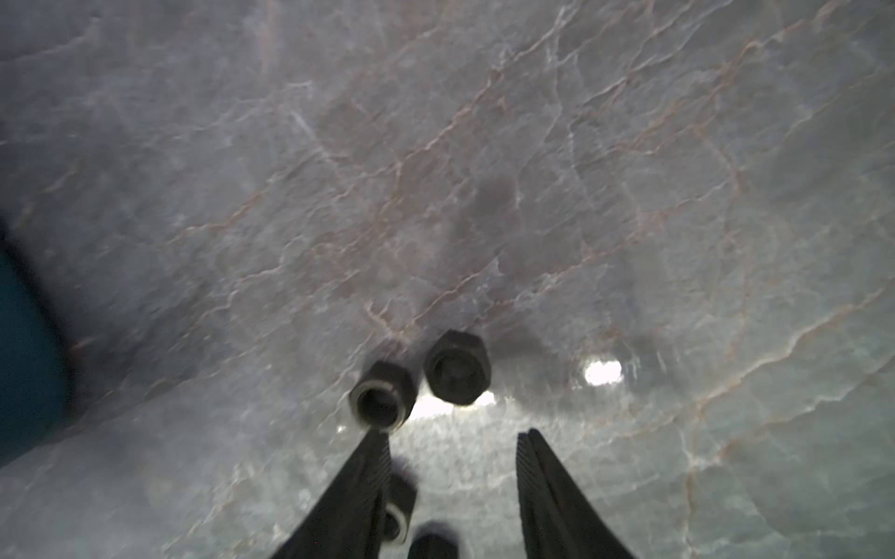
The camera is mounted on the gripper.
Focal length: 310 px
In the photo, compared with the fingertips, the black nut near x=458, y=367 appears higher.
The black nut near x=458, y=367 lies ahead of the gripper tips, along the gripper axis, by 2 cm.
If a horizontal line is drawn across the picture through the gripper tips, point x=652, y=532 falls below it.
